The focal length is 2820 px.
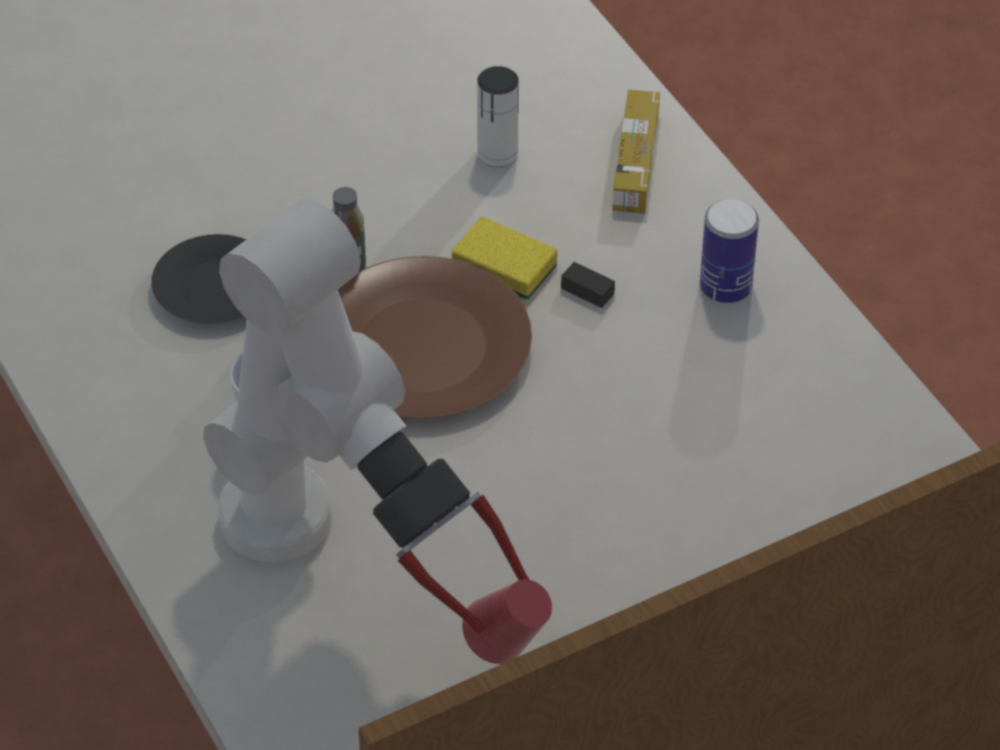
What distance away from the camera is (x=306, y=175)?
362.3cm

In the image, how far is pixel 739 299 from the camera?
3466 millimetres

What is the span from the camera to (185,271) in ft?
11.482

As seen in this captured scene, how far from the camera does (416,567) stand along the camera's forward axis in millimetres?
2945

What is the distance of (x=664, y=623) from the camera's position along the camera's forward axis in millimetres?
2511

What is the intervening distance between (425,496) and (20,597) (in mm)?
1348

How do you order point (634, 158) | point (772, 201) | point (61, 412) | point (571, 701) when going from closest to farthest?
point (571, 701)
point (61, 412)
point (634, 158)
point (772, 201)

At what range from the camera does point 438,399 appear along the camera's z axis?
3.351m

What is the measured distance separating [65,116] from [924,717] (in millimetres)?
1459

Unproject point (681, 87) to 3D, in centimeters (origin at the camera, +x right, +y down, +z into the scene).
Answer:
(31.4, -49.9, 488.5)

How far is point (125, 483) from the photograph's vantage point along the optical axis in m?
3.277

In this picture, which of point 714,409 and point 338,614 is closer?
point 338,614

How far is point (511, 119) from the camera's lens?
357.4 centimetres

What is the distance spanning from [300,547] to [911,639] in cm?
76.1

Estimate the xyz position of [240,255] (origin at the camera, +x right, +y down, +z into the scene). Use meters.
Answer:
(-0.260, -0.120, 2.820)

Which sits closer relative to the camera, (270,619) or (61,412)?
(270,619)

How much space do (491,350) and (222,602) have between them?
0.484 meters
